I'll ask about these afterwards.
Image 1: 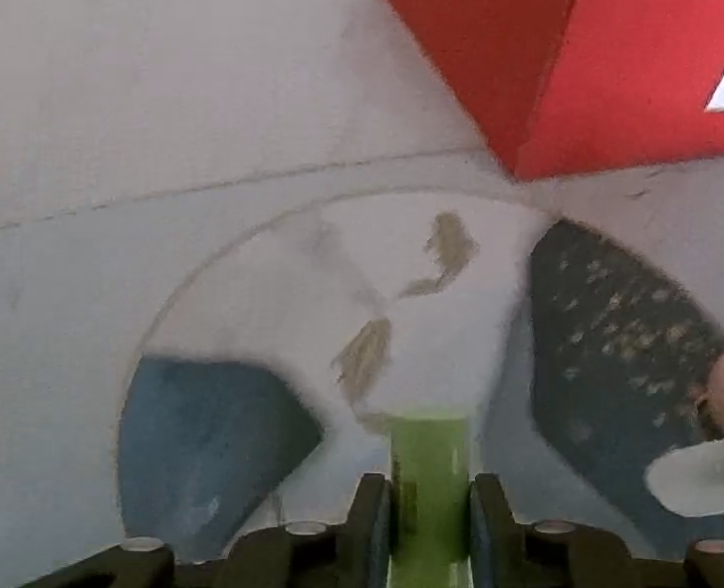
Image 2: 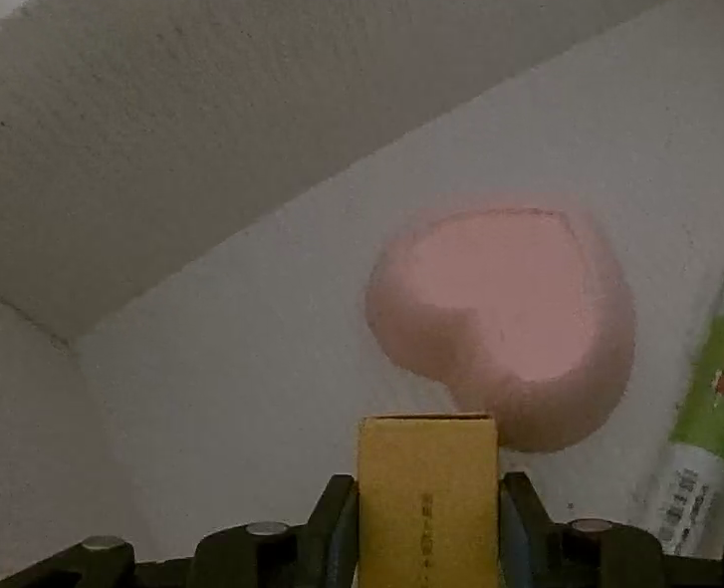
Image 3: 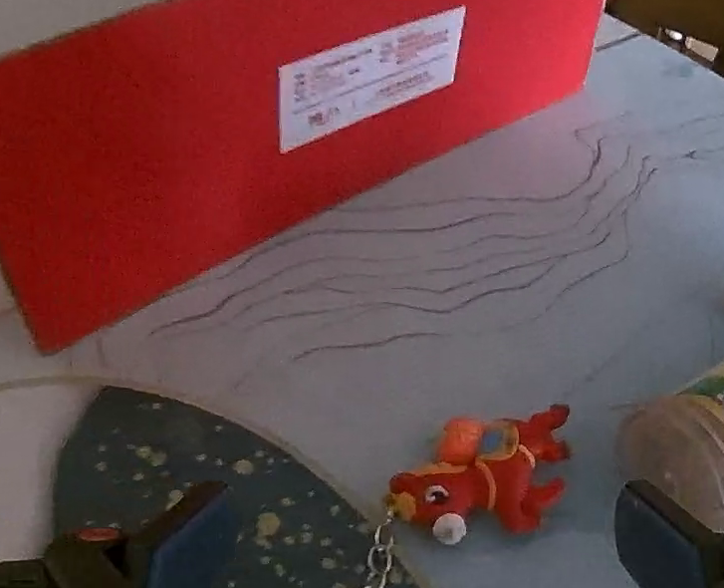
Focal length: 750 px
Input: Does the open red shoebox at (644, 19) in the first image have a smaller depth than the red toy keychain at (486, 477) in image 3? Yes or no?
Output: no
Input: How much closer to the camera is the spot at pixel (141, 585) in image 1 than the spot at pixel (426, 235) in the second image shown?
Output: 0.100 metres
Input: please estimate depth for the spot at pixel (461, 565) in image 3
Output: approx. 0.189 metres
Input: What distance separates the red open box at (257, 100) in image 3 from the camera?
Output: approx. 0.226 metres
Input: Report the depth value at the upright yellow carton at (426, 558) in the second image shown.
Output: approx. 0.141 metres
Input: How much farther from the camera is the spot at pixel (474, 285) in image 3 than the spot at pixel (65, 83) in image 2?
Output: 0.108 metres
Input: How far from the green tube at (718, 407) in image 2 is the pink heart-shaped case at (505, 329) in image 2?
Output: approx. 0.055 metres
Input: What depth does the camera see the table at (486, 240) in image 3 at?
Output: approx. 0.276 metres
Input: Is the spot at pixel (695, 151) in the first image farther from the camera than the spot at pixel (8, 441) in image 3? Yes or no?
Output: yes
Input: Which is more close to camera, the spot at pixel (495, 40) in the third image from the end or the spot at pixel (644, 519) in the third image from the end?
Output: the spot at pixel (644, 519) in the third image from the end
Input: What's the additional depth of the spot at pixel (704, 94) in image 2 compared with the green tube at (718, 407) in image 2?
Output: approx. 0.053 metres
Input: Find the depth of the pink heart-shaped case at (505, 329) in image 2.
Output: approx. 0.174 metres
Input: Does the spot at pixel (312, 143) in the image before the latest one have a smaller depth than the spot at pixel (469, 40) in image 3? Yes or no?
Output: yes
